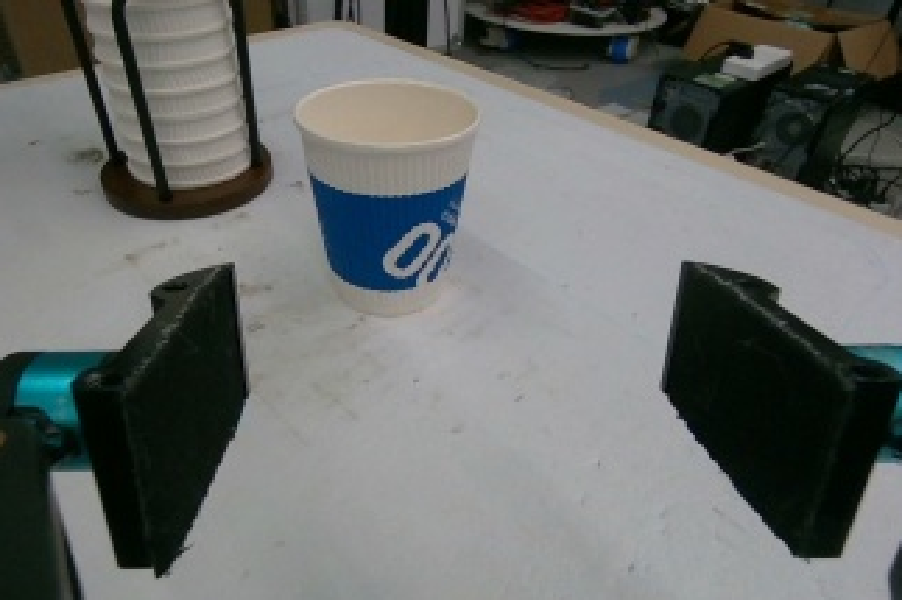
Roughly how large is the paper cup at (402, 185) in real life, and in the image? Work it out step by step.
Real size ≈ 10.8 cm
Opposite edges: (379, 81), (429, 302)
Apparent size = √((429 - 379)² + (302 - 81)²) = 227 px
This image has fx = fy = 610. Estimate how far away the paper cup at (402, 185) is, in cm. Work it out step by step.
Distance from the camera = focal length × real size / apparent size = 610 × 10.8 / 227 = 29.0 cm
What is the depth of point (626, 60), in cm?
303.3
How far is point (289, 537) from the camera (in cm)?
20.7
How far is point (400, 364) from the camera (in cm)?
27.3
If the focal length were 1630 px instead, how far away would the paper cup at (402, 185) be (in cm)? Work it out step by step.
Distance from the camera = focal length × real size / apparent size = 1630 × 10.8 / 227 = 77.6 cm
